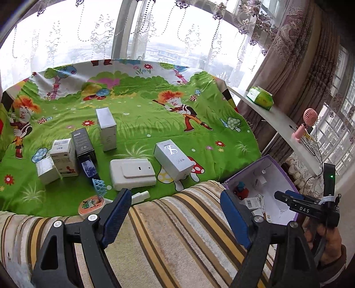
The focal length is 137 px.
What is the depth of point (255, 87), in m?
0.591
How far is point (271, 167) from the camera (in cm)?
44.1
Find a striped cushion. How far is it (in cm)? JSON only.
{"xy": [178, 239], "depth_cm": 13.3}
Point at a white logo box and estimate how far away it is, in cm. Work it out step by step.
Pixel: (172, 163)
Endpoints: (155, 145), (188, 175)
Span in the image = sqrt((188 - 155)^2 + (175 - 145)^2) = 45 px
Real span ≈ 9.4 cm
Distance from the camera = focal length * real span / span in the image = 137 * 9.4 / 45 = 28.6 cm
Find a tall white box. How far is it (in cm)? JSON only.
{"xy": [106, 131], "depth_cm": 25.1}
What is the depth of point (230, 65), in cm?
71.2
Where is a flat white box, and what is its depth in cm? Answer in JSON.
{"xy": [133, 173], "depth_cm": 24.0}
